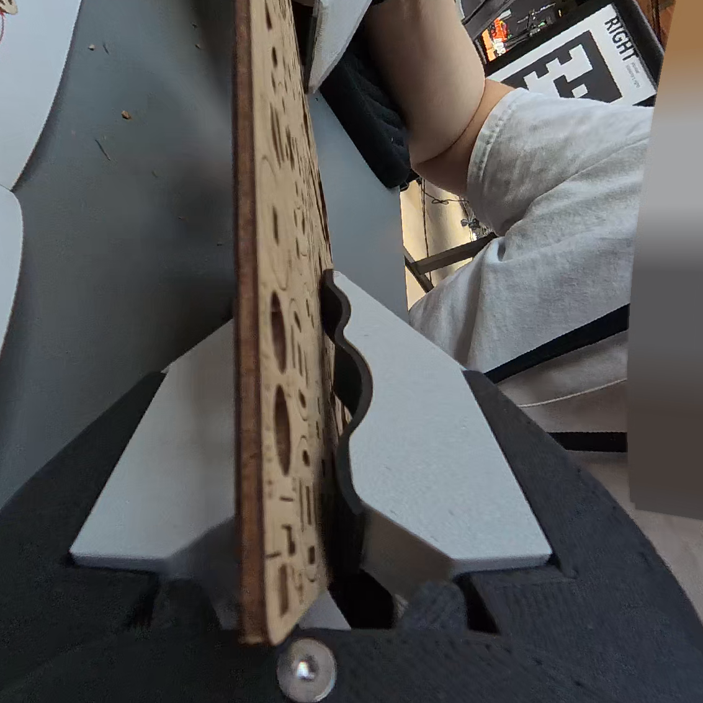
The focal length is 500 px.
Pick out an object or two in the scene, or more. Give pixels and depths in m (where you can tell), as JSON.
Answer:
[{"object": "grey table", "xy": [126, 242], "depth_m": 0.137}, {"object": "thin laser-cut wooden parts sheet", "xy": [281, 178]}]

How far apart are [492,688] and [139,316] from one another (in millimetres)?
120

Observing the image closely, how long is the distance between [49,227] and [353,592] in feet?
0.459

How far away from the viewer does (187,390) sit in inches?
3.57

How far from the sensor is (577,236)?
34.9 cm

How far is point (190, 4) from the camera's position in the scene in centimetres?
19.7

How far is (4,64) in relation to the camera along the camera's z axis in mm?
109

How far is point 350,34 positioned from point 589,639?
0.187 metres

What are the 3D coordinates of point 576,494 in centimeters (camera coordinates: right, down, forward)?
(3.2, 2.0, 7.6)

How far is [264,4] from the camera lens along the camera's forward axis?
3.39 inches

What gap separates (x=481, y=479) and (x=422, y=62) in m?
0.361

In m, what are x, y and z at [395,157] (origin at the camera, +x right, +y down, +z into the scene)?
(0.031, -0.142, 0.357)

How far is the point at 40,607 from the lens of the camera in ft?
0.194

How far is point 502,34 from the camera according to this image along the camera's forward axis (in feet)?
11.305

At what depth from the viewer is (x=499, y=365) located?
339 millimetres
